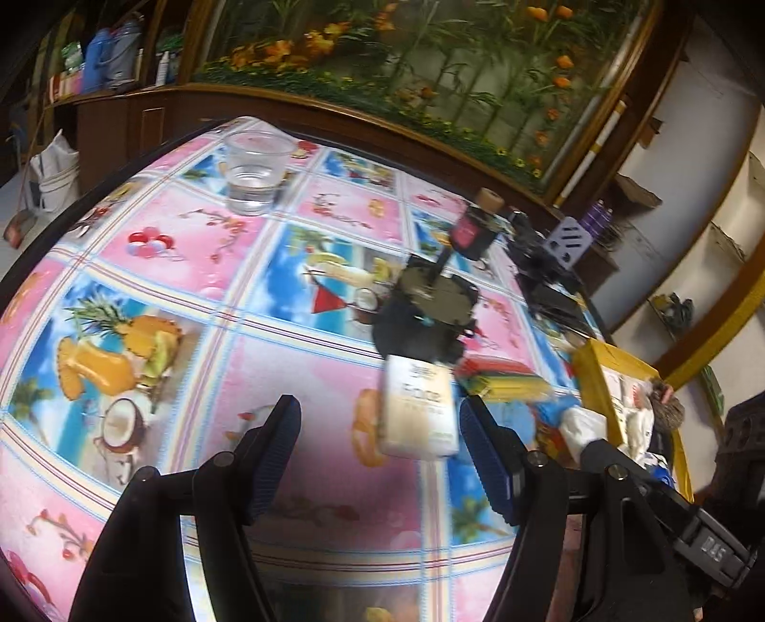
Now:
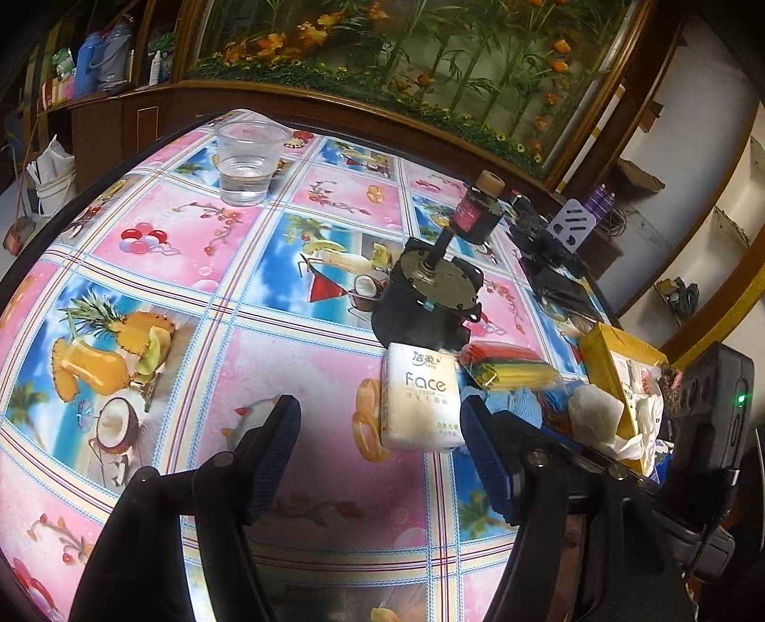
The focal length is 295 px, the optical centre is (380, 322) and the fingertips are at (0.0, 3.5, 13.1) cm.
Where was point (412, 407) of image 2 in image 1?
[409, 417]
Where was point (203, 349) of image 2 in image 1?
[209, 355]
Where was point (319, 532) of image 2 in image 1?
[317, 533]
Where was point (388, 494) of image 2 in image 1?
[384, 498]
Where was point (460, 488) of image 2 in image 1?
[453, 494]
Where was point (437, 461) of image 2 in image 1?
[432, 469]
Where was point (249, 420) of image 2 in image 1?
[252, 424]
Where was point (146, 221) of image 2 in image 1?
[152, 226]
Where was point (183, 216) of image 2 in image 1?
[190, 222]
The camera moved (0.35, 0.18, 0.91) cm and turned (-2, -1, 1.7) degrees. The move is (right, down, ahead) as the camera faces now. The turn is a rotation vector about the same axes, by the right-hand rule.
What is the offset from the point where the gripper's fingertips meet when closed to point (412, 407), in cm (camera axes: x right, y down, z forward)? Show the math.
Same point in image 1: (409, 417)
Lens distortion: small
Corrected for the turn = (409, 417) rotated by (2, 1, -1.7) degrees = (417, 405)
Shift in x = 417 − 412 = 5 px, too small to triangulate
Depth by eye ≈ 16.3 cm
Right of the camera ≈ 1.8 cm
Down from the camera ≈ 4.9 cm
From the fingertips = (right, down, depth) − fingertips = (1.8, 4.9, 16.3) − (0.0, 3.5, 13.1) = (1.8, 1.4, 3.2) cm
Would closing now pinch that exact spot? no
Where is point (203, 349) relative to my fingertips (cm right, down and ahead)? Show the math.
Same point in image 1: (209, 355)
Lens distortion: too large to triangulate
Depth by eye ≈ 15.8 cm
Right of the camera ≈ -11.0 cm
Down from the camera ≈ 1.7 cm
From the fingertips = (right, down, depth) − fingertips = (-11.0, 1.7, 15.8) − (0.0, 3.5, 13.1) = (-11.0, -1.8, 2.7) cm
Would closing now pinch that exact spot? no
